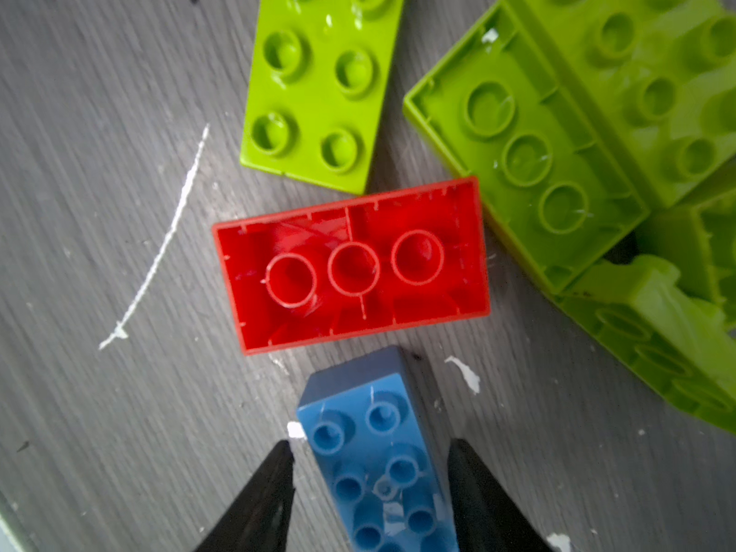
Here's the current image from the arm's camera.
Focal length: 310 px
Q1. Could you check whether the lime green lego near (508, 127) is right or left of the gripper in this image? Return JSON.
A1. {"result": "right"}

Q2. Toward which side of the frame must the lime green lego near (508, 127) be moved to get to the lime green studded plastic brick near (324, 43)? Say left or right. Return JSON.
A2. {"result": "left"}

Q3. The lime green studded plastic brick near (324, 43) stays where it is. Does the lime green lego near (508, 127) need to move up or down in the image to get there? Return JSON.
A3. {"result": "up"}

